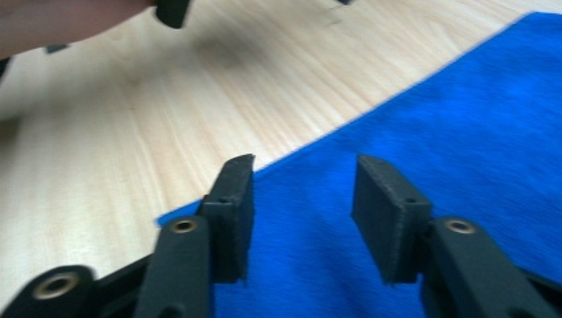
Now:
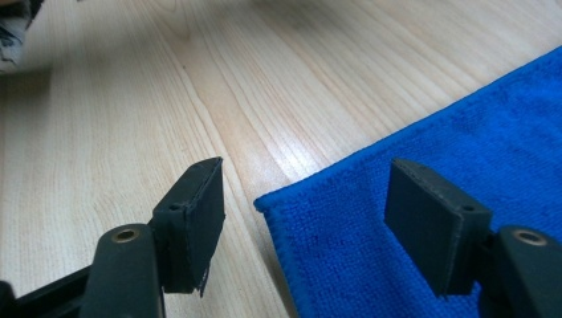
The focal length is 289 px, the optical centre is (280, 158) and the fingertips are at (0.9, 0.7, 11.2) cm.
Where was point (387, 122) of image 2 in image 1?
[291, 146]
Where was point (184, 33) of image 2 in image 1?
[135, 79]
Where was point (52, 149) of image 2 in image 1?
[16, 186]
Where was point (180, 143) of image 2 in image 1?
[122, 175]
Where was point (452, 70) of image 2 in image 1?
[351, 97]
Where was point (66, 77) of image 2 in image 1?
[33, 123]
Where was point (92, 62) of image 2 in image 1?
[55, 109]
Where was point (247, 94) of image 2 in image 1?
[181, 129]
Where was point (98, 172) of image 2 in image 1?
[53, 204]
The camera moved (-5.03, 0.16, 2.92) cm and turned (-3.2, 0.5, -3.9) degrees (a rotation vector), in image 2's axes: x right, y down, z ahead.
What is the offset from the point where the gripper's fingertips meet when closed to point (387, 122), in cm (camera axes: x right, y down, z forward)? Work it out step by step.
Match in image 1: (291, 146)
Lens distortion: small
With the camera's turn undone = (291, 146) rotated by (3.2, -0.5, 3.9) degrees = (290, 130)
Disparity in x = 290 - 387 = -97 px
Pixels from centre = 290 - 280 = 10 px
Depth = (focal length × move right - pixels from centre × move ahead) / disparity = (289 × (-5.03) - 10 × 2.92) / (-97) = (-1453.67 - 29.2) / (-97) = -1482.87 / (-97) = 15.3 cm
Right of the camera = (x - centre x) × depth / focal length = (387 - 280) × 15.3 / 289 = 5.7 cm
Down from the camera = (y - centre y) × depth / focal length = (122 - 158) × 15.3 / 289 = -1.9 cm
From the fingertips = (right, down, depth) - fingertips = (5.7, -1.9, 15.3) - (0.9, 0.7, 11.2) = (4.8, -2.6, 4.1) cm
If I closed now, would that point be between the fingertips? no
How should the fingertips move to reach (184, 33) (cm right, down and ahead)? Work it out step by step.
Match in image 1: (135, 79)
Lens distortion: small
With the camera's turn undone = (135, 79) rotated by (3.2, -0.5, 3.9) degrees = (136, 51)
Disparity in x = 136 - 184 = -48 px
Pixels from centre = 136 - 280 = -144 px
Depth = (focal length × move right - pixels from centre × move ahead) / disparity = (289 × (-5.03) - (-144) × 2.92) / (-48) = (-1453.67 - (-420.48)) / (-48) = -1033.19 / (-48) = 21.5 cm
Right of the camera = (x - centre x) × depth / focal length = (184 - 280) × 21.5 / 289 = -7.1 cm
Down from the camera = (y - centre y) × depth / focal length = (33 - 158) × 21.5 / 289 = -9.3 cm
From the fingertips = (right, down, depth) - fingertips = (-7.1, -9.3, 21.5) - (0.9, 0.7, 11.2) = (-8.0, -10.0, 10.3) cm
If I closed now, would that point be between the fingertips? no
